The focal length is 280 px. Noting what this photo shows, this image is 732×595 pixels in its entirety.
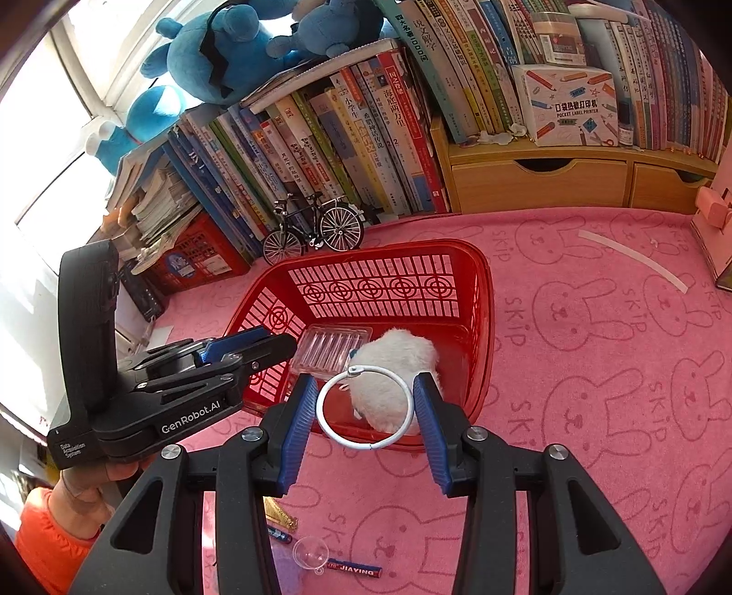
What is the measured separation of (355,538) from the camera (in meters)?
0.164

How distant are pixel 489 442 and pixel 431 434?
0.067ft

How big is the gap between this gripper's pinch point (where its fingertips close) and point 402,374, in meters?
0.082

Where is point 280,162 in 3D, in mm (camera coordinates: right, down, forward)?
(-121, -209, 350)

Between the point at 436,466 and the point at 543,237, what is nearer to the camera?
the point at 436,466

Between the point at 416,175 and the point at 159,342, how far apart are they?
0.581m

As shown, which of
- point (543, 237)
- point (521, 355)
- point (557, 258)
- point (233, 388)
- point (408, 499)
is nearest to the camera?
point (233, 388)

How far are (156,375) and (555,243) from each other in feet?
1.276

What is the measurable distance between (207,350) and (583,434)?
286 mm

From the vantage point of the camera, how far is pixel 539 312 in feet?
0.727

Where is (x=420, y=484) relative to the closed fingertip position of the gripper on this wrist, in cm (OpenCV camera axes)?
(4.0, 9.5, 4.9)

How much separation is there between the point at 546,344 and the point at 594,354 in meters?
0.047

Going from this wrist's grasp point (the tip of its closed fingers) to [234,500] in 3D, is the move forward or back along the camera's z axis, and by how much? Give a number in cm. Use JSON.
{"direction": "back", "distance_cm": 8.0}

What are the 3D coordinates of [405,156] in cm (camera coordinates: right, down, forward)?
(5.2, -19.7, 32.4)

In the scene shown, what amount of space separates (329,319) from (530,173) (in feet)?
0.940

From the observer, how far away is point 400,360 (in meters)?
0.212

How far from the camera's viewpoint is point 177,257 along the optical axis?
49.3 cm

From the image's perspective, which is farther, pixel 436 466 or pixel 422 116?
pixel 422 116

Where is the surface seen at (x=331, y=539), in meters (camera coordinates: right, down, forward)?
(-0.027, 0.185, 0.168)

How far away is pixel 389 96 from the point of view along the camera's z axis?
25.7 centimetres

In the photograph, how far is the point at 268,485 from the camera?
2.47 inches

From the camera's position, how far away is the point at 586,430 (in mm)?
147

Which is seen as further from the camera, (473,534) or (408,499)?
(408,499)

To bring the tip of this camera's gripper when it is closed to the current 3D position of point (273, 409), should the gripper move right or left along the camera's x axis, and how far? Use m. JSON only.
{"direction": "left", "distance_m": 0.034}

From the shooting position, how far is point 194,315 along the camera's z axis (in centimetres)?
47.1

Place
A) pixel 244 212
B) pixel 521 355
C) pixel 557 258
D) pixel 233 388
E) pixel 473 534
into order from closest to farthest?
pixel 473 534 → pixel 233 388 → pixel 521 355 → pixel 557 258 → pixel 244 212

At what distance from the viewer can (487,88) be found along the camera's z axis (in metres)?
0.238
